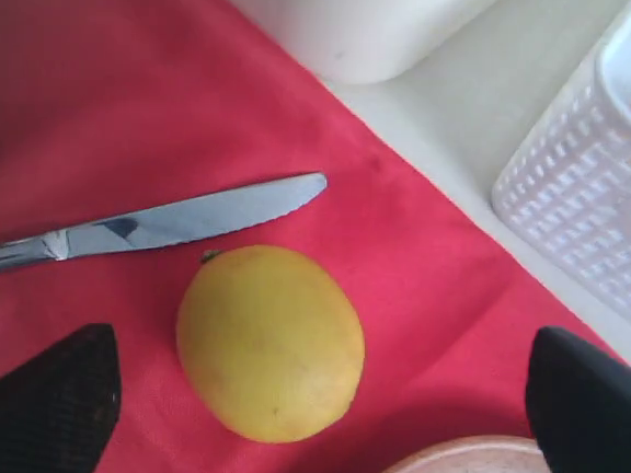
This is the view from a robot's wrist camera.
If we cropped this photo down to only its left half, would the part of the red cloth at (128,92) still be in it? Yes
Pushing it toward the image centre, which direction does the white basket at (585,191) go: right or left? Left
